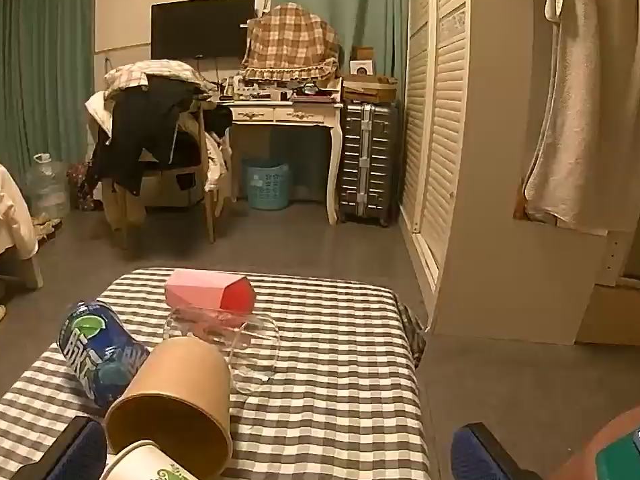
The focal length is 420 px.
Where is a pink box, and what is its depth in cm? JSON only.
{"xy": [207, 289], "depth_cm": 43.2}
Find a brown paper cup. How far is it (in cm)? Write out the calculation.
Position in the image: (185, 419)
Endpoints: (128, 385), (229, 418)
Apparent size = √((229 - 128)² + (418 - 385)²) = 106 px
Real size ≈ 6.9 cm
Distance = focal length · real size / apparent size = 420 · 6.9 / 106 = 27.3 cm
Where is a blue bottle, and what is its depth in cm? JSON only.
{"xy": [103, 356], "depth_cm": 30.9}
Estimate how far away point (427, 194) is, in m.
1.821
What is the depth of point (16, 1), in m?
2.249
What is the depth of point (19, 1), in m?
2.271
